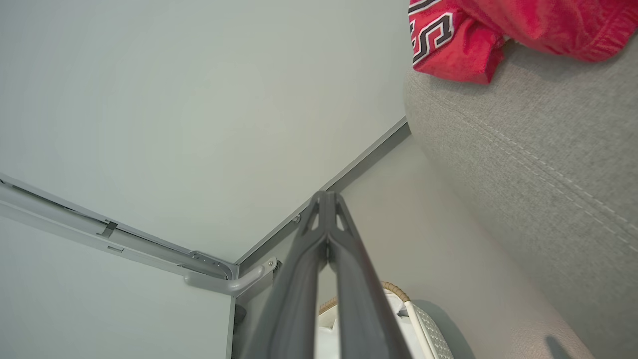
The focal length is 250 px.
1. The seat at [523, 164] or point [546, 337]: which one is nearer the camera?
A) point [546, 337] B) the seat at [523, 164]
B)
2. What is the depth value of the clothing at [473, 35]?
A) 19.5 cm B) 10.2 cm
A)
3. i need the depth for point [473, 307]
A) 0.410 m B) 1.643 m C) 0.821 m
A)
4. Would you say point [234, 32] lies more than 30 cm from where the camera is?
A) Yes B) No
A)
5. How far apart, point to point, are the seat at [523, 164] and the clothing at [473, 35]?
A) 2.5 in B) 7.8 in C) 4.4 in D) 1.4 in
C)
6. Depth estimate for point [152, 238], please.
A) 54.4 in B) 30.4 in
B)
